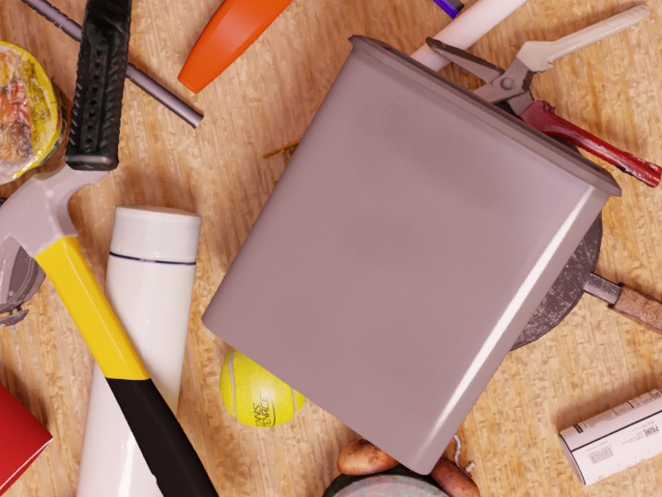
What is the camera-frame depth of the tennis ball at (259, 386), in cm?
64.9
